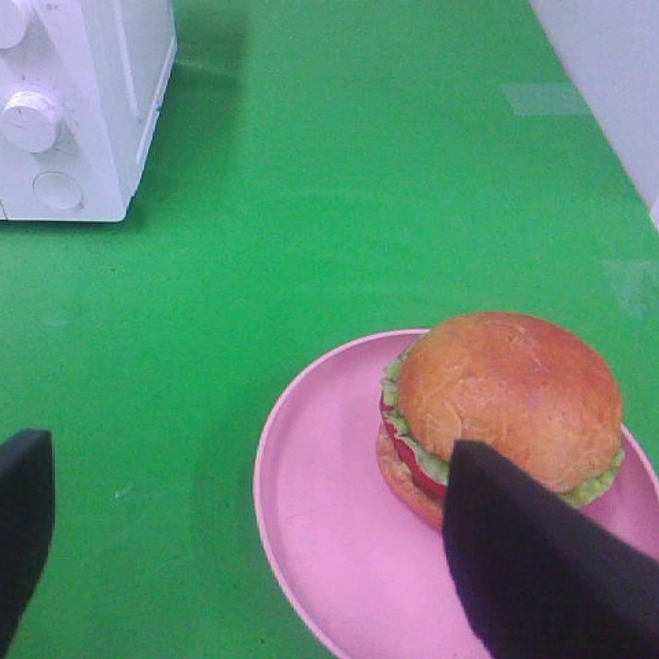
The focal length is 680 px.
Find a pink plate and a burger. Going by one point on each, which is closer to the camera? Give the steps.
Pink plate: at (332, 508), depth ≈ 38.4 cm
Burger: at (499, 391), depth ≈ 31.1 cm
Compare the depths: 31.1 < 38.4
Closer: burger
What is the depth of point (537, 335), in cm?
32.9
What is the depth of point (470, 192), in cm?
56.5
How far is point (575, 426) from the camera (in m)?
0.304
